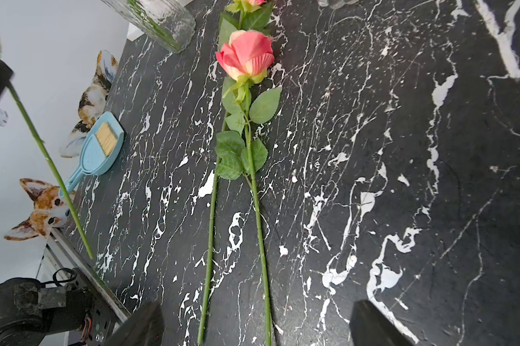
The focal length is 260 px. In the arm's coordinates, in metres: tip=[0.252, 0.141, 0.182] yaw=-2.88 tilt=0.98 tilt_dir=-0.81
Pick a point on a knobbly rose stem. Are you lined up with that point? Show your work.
Knobbly rose stem: at (210, 256)
Spot straight below the gripper: (372, 287)
Gap right in the picture ≈ -0.197 m
Gap up in the picture ≈ 0.027 m
Picture right, in the arm's axes = (cos(yaw), sin(yaw)) = (cos(-2.88), sin(-2.88)) = (-0.966, -0.259)
Picture up, in the arm's axes = (-sin(yaw), cos(yaw)) = (0.259, -0.966)
Move = gap right * picture right + gap up * picture up = -0.197 * (-0.966, -0.259) + 0.027 * (0.259, -0.966) = (0.197, 0.025) m
Goal = tip + move = (0.252, 0.141) + (0.197, 0.025) = (0.449, 0.166) m
Length of the move = sqrt(0.197^2 + 0.025^2) = 0.199 m
Lined up (within 0.02 m)? 0.199 >= 0.02, so no
